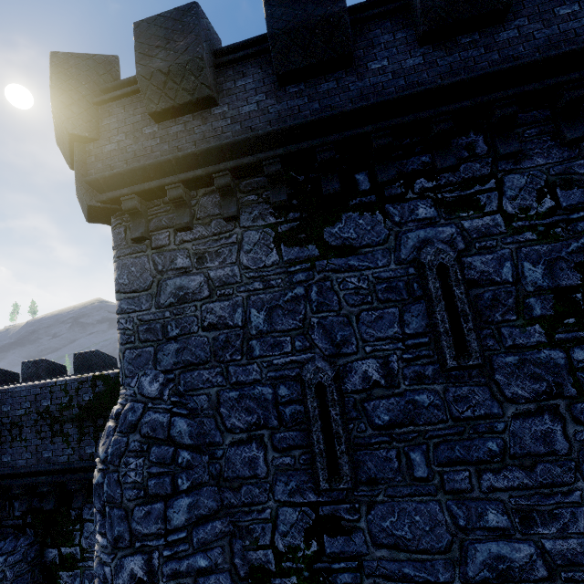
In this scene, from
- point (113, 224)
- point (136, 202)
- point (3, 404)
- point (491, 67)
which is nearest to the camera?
point (491, 67)

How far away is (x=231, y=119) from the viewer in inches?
218

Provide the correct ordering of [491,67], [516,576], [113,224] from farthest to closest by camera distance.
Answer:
1. [113,224]
2. [491,67]
3. [516,576]

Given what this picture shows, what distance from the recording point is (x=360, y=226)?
17.5 ft

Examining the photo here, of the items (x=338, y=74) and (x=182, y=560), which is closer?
(x=182, y=560)

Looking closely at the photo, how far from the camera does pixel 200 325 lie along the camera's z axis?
5.64m

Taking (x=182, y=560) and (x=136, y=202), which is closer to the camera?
(x=182, y=560)

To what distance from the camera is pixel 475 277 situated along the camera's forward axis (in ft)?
16.0

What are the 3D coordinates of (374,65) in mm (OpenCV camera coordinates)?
(1458, -4004, 5156)

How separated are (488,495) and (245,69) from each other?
8437 millimetres

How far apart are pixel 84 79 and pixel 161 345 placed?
5782mm

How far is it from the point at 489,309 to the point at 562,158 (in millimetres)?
2827

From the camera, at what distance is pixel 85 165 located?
6.00m

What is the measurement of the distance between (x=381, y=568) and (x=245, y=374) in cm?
370

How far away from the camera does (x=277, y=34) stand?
5.02m

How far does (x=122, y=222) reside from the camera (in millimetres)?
6262

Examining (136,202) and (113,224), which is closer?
(136,202)

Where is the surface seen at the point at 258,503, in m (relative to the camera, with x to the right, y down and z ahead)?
(-0.57, 3.64, 5.04)

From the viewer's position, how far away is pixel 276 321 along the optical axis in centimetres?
539

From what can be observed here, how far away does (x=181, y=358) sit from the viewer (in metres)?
5.63

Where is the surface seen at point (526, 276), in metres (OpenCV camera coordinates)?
(3.80, -0.24, 4.74)

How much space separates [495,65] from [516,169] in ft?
5.59

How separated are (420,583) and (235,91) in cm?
891
